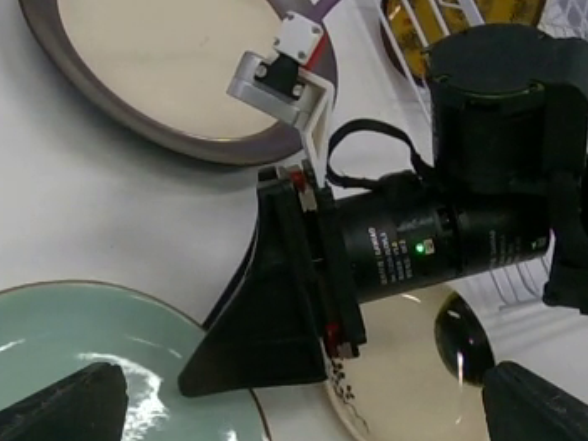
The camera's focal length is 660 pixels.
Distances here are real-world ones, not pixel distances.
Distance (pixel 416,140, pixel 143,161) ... 249 millimeters
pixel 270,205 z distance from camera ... 303 millimeters
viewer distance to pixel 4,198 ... 367 millimeters
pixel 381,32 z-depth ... 608 millimeters
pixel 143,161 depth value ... 423 millimeters
